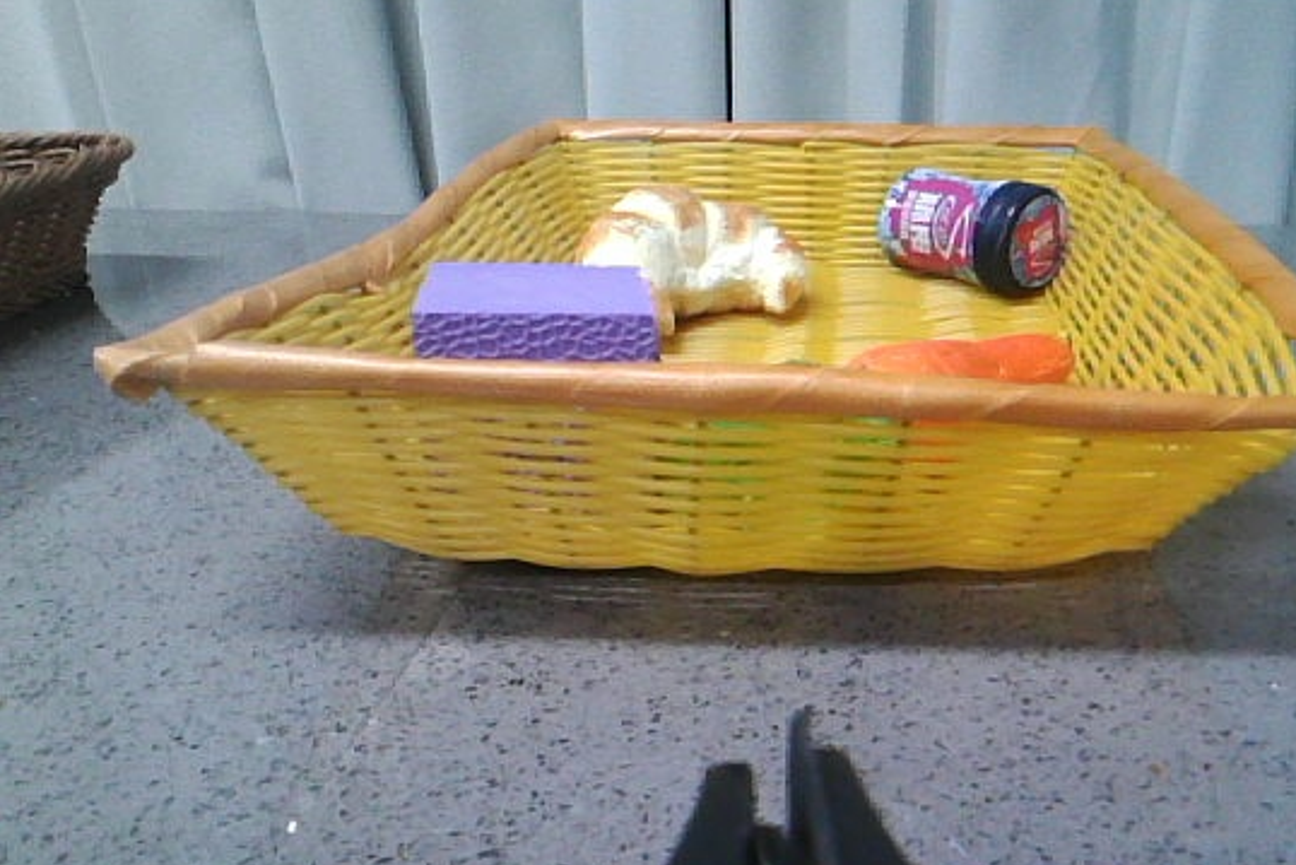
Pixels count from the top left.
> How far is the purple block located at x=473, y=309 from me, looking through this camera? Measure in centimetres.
30 cm.
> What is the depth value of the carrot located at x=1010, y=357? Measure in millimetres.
382 mm.
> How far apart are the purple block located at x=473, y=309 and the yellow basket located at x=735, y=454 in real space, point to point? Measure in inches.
3 in.
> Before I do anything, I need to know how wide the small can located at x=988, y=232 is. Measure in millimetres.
44 mm.
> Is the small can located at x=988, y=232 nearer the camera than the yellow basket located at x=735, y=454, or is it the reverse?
The yellow basket.
